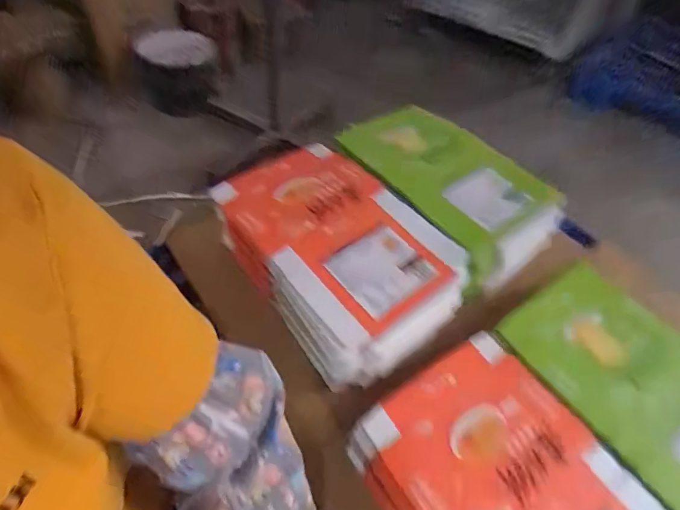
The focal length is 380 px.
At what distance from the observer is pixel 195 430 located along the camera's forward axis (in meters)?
0.262

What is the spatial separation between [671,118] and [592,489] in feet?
4.239

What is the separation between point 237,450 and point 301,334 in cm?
41.6

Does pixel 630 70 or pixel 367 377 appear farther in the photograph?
pixel 630 70

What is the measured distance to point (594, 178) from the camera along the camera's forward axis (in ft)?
4.633

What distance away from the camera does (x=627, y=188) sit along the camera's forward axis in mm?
1421

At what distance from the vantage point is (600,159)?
132.9 cm

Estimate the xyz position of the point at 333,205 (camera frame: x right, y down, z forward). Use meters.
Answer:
(-0.013, -0.102, 0.789)

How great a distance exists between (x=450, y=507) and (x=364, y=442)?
0.142 meters

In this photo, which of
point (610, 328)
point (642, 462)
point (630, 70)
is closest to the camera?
point (642, 462)

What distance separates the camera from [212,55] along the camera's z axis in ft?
5.618

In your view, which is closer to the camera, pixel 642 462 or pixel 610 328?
pixel 642 462

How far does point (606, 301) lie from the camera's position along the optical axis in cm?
85.2

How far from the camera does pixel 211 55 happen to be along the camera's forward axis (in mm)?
1715

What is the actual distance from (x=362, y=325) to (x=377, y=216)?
0.793ft

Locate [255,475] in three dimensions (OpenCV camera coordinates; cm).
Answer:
(-6.8, 17.7, 30.9)

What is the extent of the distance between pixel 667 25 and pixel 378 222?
923 millimetres

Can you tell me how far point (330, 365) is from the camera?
25.28 inches

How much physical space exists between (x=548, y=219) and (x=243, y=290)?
657 millimetres

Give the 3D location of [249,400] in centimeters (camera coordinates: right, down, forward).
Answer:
(-6.9, 11.1, 29.3)

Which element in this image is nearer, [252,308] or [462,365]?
[462,365]

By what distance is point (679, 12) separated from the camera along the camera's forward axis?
93.9 cm

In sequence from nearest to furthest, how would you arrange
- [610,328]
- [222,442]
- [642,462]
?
[222,442]
[642,462]
[610,328]
